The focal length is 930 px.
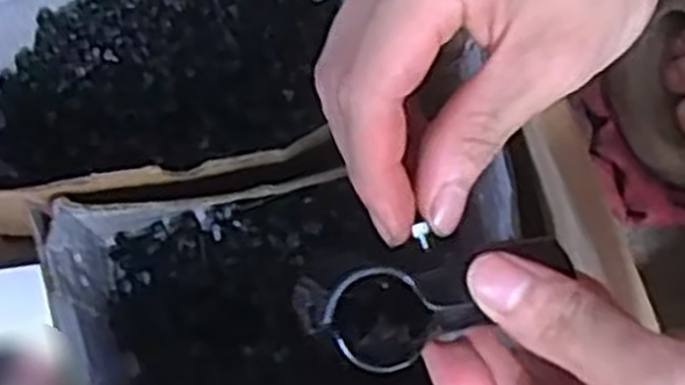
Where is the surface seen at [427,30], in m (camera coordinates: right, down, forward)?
(0.023, -0.044, 0.251)

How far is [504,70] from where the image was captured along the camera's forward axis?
269 millimetres

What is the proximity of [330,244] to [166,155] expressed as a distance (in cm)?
9.1

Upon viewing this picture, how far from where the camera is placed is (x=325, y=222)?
455 millimetres

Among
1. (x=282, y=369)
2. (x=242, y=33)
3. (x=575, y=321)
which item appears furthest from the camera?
(x=242, y=33)

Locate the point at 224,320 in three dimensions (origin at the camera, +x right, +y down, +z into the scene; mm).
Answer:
(-55, 59, 437)

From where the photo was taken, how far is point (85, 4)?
48.6 cm

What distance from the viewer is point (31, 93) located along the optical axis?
471 mm

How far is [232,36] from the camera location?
48.9cm

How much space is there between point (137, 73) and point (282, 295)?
0.140 metres

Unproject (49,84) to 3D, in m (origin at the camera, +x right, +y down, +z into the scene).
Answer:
(-0.152, -0.056, 0.473)

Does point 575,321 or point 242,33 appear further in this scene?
point 242,33

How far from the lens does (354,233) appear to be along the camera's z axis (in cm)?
45.7

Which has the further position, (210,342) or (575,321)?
(210,342)

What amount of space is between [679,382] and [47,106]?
1.108 feet

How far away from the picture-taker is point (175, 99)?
0.468 metres

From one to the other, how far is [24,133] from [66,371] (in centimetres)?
12.1

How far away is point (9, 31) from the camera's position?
19.17 inches

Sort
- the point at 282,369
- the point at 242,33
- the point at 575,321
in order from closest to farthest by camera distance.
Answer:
the point at 575,321 < the point at 282,369 < the point at 242,33

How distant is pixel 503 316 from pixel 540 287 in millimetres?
13

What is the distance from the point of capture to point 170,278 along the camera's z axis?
1.508 feet

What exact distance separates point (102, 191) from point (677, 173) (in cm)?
29.0
